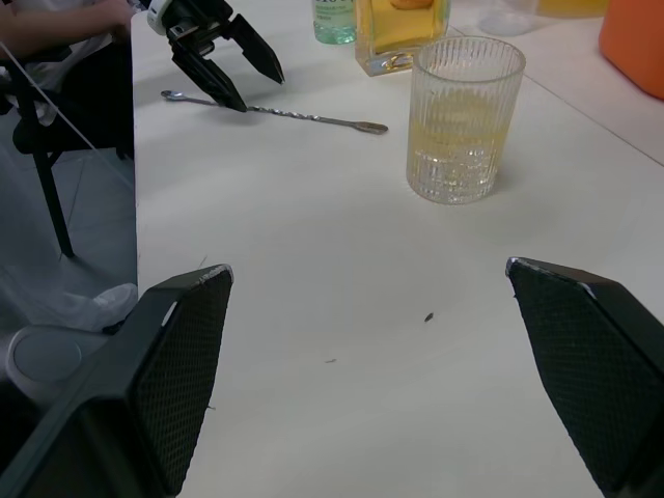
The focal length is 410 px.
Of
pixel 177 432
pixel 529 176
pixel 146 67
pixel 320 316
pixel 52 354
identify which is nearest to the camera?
pixel 177 432

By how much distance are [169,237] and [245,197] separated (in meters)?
0.06

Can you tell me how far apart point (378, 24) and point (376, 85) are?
0.06 m

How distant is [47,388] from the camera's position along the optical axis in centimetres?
35.5

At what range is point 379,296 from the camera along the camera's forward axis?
0.25 metres

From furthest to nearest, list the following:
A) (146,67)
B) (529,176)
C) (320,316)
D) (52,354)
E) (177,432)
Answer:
(146,67) > (52,354) > (529,176) > (320,316) > (177,432)

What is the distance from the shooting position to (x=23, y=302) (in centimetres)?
86.6

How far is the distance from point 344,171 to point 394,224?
0.07m

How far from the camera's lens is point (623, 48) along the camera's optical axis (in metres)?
0.39

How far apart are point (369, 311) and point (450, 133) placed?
130 mm

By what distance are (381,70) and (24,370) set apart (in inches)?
17.81

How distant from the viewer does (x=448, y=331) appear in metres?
0.23

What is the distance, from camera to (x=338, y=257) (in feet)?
0.89

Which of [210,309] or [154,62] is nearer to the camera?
[210,309]

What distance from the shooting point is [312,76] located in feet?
1.47

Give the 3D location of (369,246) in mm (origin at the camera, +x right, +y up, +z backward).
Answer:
(25, -1, -276)

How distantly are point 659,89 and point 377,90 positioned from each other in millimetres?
258

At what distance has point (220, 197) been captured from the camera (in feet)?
1.06

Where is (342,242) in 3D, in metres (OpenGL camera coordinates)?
(0.007, 0.002, -0.280)

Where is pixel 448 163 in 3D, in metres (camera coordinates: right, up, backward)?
(0.081, 0.058, -0.284)

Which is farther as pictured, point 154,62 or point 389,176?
point 154,62

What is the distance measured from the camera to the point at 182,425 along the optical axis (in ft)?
0.23

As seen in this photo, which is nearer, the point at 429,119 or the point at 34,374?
the point at 429,119
